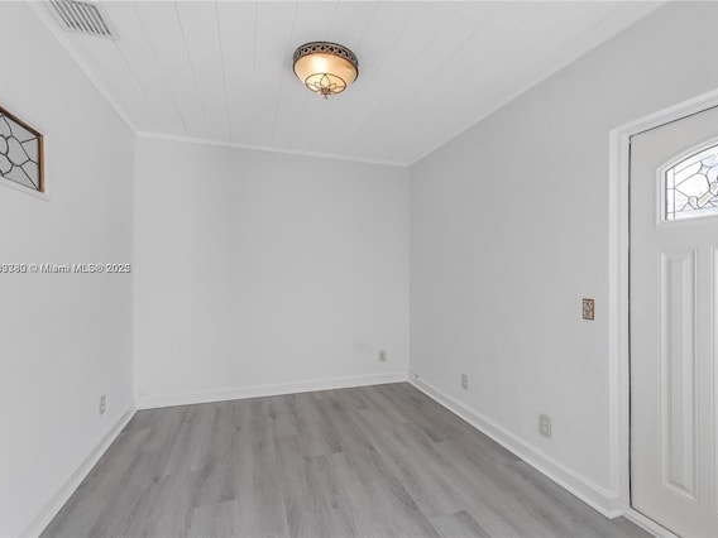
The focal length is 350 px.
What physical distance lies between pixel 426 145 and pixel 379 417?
103 inches

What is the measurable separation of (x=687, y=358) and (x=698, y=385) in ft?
0.40

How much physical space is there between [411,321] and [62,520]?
3141mm

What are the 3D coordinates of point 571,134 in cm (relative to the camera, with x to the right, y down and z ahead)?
(125, -78, 200)

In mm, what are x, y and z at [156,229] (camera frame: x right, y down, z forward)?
(-1886, -371, 3374)

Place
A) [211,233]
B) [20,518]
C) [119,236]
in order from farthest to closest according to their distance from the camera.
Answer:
[211,233] > [119,236] > [20,518]

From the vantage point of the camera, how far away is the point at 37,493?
1767mm

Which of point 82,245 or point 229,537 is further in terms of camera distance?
point 82,245

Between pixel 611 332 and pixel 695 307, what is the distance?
377 mm

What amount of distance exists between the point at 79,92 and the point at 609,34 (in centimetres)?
303

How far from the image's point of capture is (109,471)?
7.53ft

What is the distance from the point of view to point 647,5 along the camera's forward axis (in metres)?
1.57

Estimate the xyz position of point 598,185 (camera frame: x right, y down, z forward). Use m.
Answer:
(1.30, -0.45, 1.85)

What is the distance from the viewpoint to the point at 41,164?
1.83 metres

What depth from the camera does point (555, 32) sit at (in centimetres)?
179

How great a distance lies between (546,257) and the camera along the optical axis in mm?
2197

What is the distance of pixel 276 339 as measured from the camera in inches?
145

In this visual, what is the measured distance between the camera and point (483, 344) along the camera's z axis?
9.16ft

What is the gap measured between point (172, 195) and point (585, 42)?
341cm

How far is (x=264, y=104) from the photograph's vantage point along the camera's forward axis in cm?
270

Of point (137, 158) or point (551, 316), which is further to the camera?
point (137, 158)

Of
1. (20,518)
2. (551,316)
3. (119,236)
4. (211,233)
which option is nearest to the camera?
(20,518)
